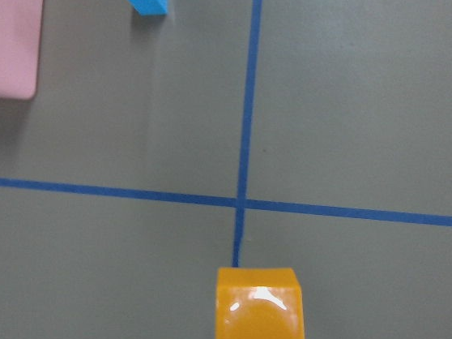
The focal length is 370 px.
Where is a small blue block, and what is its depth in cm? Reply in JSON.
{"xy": [152, 8], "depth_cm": 39.2}
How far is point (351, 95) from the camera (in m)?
0.38
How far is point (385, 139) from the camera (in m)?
0.38
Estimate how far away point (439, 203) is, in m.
0.37
